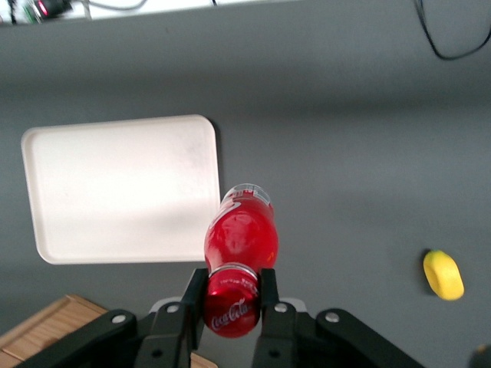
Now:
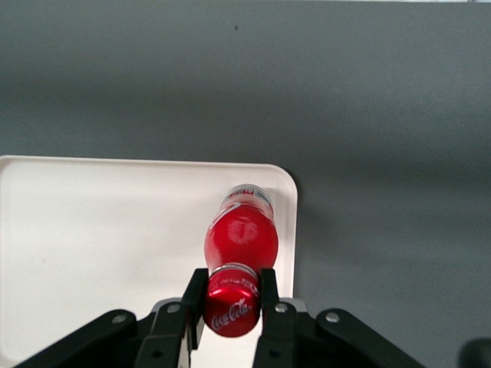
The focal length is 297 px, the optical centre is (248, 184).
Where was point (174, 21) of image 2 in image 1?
[127, 31]
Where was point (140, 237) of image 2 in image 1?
[123, 173]
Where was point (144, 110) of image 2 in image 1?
[116, 91]
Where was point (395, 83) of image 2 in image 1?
[270, 57]
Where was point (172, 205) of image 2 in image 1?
[140, 151]
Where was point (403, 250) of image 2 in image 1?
[286, 163]
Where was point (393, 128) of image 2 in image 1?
[271, 86]
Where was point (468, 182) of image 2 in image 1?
[321, 116]
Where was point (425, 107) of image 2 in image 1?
[290, 71]
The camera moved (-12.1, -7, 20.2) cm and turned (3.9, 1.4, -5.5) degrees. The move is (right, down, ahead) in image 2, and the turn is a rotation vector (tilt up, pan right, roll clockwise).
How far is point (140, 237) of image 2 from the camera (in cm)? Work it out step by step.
In image 1: (123, 173)
Lens distortion: small
Corrected for the turn = (123, 173) rotated by (-3.9, -1.4, 5.5) degrees = (115, 181)
Disparity in y = 181 - 237 = -56 px
Pixels from centre = 181 - 184 = -3 px
Depth = (focal length · move down - pixels from centre · move ahead) / disparity = (297 · (-7) - (-3) · 20.2) / (-56) = (-2079 - (-60.6)) / (-56) = -2018.4 / (-56) = 36.0 cm
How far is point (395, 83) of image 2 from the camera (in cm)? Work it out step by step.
In image 1: (270, 57)
Lens distortion: small
Corrected for the turn = (270, 57) rotated by (-3.9, -1.4, 5.5) degrees = (273, 83)
Disparity in x = 273 - 395 = -122 px
Pixels from centre = 273 - 248 = 25 px
Depth = (focal length · move right - pixels from centre · move ahead) / disparity = (297 · (-12.1) - 25 · 20.2) / (-122) = (-3593.7 - 505) / (-122) = -4098.7 / (-122) = 33.6 cm
